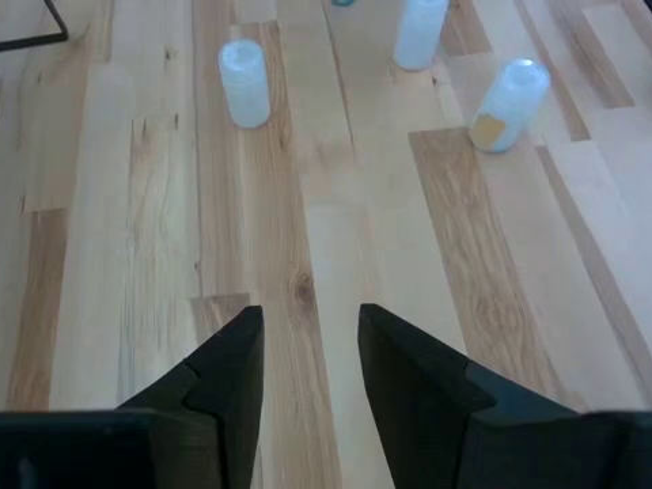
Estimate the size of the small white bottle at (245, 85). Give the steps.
Actual size ≈ 6.5 cm
Edges: (238, 40), (252, 127)
Size in pixels = √((252 - 238)² + (127 - 40)²) = 88 px
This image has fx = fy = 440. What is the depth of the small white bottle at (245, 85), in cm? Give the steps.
Distance from the camera = focal length · actual size / size in pixels = 440 · 6.5 / 88 = 32.5 cm
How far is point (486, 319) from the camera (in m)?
0.278
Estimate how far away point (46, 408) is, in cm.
27.3
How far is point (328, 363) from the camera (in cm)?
27.3
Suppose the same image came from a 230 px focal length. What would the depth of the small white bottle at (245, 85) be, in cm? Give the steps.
Distance from the camera = focal length · actual size / size in pixels = 230 · 6.5 / 88 = 17.0 cm
